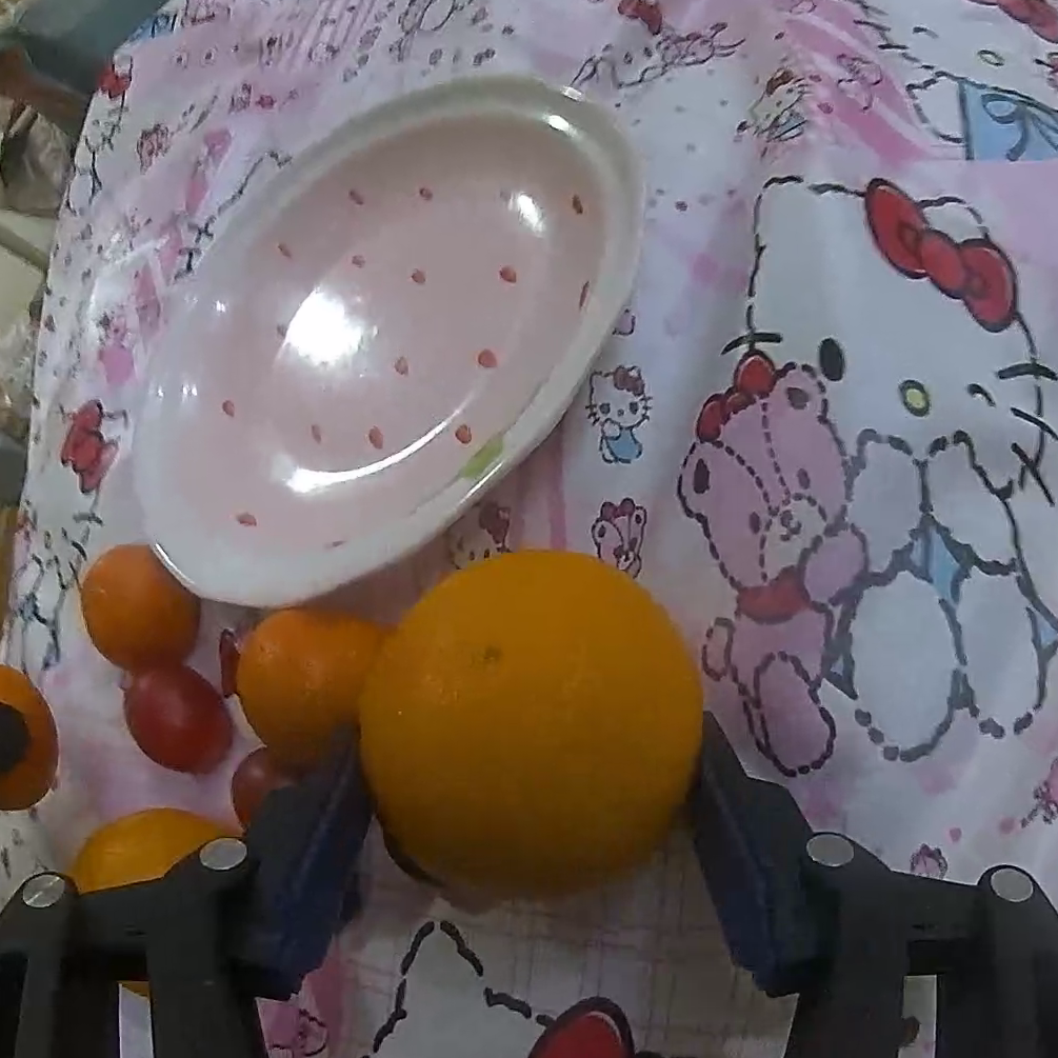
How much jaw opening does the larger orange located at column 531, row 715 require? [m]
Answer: The breadth of the larger orange located at column 531, row 715 is about 0.057 m.
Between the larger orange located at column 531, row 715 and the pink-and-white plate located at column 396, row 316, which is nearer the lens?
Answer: Of the pink-and-white plate located at column 396, row 316 and the larger orange located at column 531, row 715, nearest the camera position is the larger orange.
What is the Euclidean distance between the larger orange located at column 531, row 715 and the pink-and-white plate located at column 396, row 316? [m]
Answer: The actual distance between the larger orange located at column 531, row 715 and the pink-and-white plate located at column 396, row 316 is close to 0.159 m.
